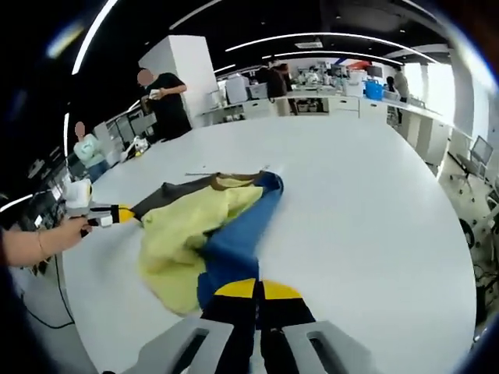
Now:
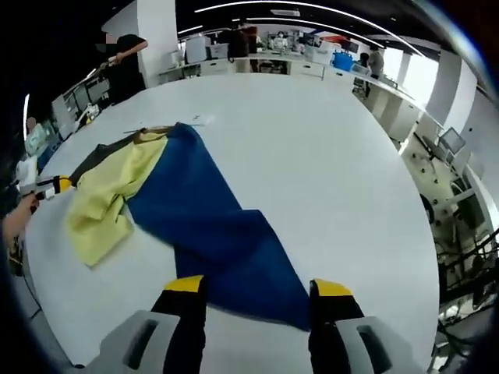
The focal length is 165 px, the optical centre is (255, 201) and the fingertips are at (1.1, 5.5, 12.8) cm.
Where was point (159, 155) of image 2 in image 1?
[253, 202]
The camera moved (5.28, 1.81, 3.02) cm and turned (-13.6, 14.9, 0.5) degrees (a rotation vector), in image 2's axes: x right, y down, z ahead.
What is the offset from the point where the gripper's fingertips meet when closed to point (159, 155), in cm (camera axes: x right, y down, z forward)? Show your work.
In image 1: (253, 202)
Lens distortion: too large to triangulate
Depth by eye ~ 21.8 cm
Right of the camera ~ -14.8 cm
Down from the camera ~ -7.2 cm
From the fingertips = (right, down, depth) - fingertips = (-14.8, -7.2, 21.8) - (1.1, 5.5, 12.8) = (-15.9, -12.7, 9.0) cm
Is that point where the fingertips would close? no
